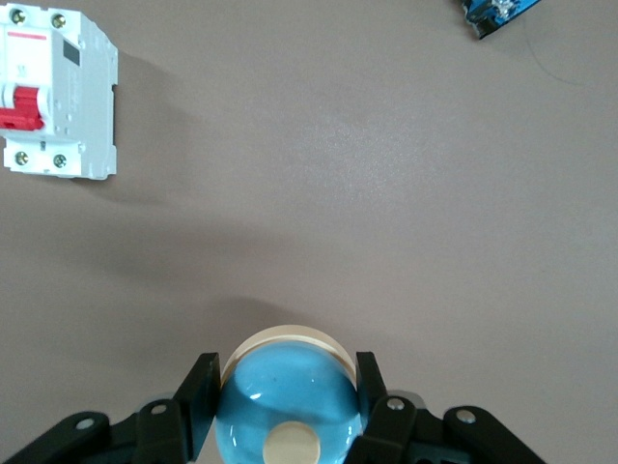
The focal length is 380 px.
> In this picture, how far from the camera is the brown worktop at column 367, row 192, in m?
0.236 m.
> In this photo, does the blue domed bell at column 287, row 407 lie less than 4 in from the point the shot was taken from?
No.
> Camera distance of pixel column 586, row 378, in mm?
265 mm.
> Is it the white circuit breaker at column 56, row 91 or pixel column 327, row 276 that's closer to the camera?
The white circuit breaker at column 56, row 91.
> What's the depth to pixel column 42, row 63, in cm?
15.1 cm.
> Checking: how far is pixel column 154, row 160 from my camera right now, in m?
0.223 m.
